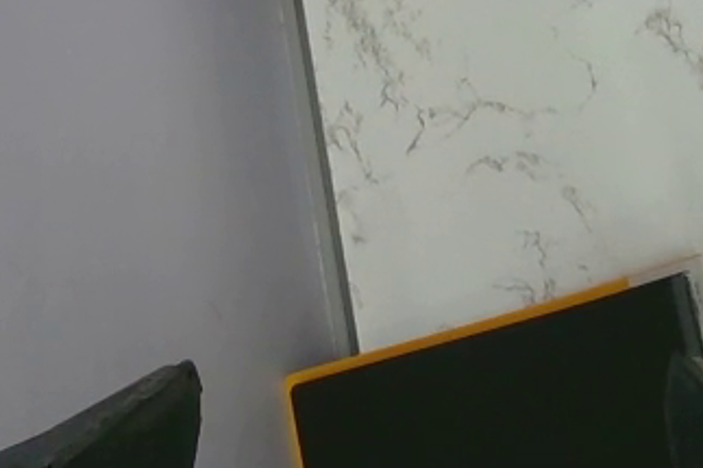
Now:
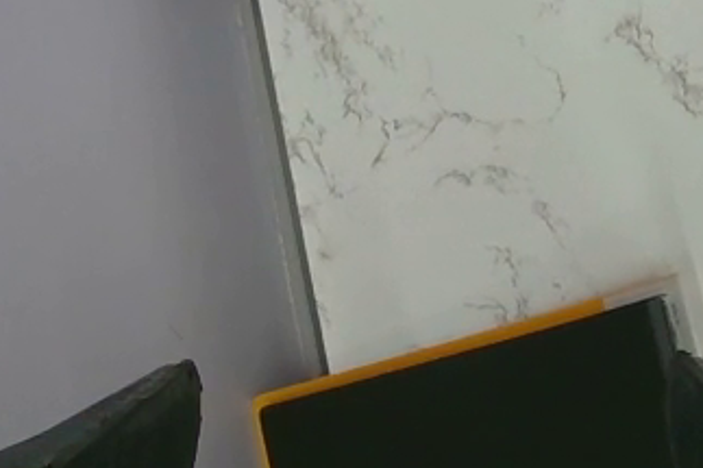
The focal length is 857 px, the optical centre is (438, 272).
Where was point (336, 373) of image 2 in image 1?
[366, 352]
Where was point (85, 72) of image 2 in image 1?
[136, 58]
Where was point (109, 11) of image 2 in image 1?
[160, 2]
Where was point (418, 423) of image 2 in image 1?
[446, 399]
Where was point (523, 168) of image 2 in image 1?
[553, 155]
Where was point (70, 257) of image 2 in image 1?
[117, 231]
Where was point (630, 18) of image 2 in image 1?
[659, 11]
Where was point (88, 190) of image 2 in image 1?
[135, 168]
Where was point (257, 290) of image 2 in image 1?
[292, 274]
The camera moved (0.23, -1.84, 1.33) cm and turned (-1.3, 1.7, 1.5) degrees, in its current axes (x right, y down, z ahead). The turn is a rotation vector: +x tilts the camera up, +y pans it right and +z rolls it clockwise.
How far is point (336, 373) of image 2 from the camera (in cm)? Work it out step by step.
In image 1: (366, 352)
Lens distortion: small
With the camera's turn undone = (366, 352) rotated by (1.3, -1.7, -1.5) degrees = (342, 335)
Disparity in y = 335 - 373 = -38 px
Pixels from centre = 335 - 272 = 63 px
Depth = (focal length * move down - pixels from centre * move ahead) / disparity = (857 * (-1.84) - 63 * 1.33) / (-38) = (-1576.88 - 83.79) / (-38) = -1660.67 / (-38) = 43.7 cm
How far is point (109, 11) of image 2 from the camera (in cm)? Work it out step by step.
In image 1: (160, 2)
Lens distortion: small
With the camera's turn undone = (160, 2) rotated by (1.3, -1.7, -1.5) degrees = (122, -15)
Disparity in y = -15 - 11 = -26 px
Pixels from centre = -15 - 272 = -287 px
Depth = (focal length * move down - pixels from centre * move ahead) / disparity = (857 * (-1.84) - (-287) * 1.33) / (-26) = (-1576.88 - (-381.71)) / (-26) = -1195.17 / (-26) = 46.0 cm
